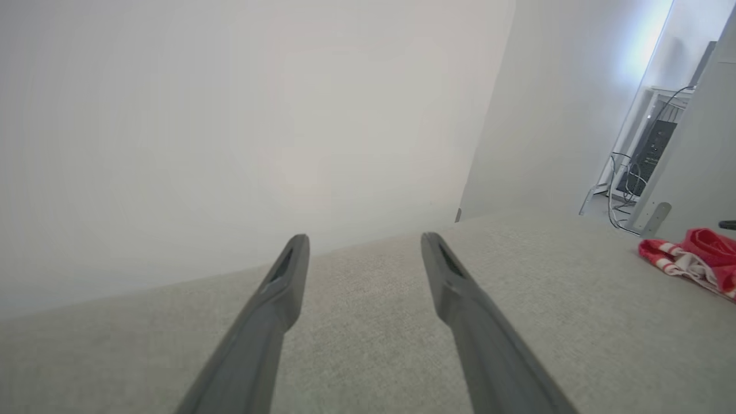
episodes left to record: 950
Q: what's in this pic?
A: Two dark gripper fingers point out over a speckled grey surface with pale walls behind, a crumpled red and white cloth on the right and some cabling in the background.
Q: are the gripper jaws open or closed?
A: The jaws are open with nothing between them.
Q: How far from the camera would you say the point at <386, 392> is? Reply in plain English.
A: Along the camera's viewing axis, the point at <386, 392> is 16.5 centimetres out.
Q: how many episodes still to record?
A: 950 episodes
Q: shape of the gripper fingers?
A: long, with blunt rounded tips
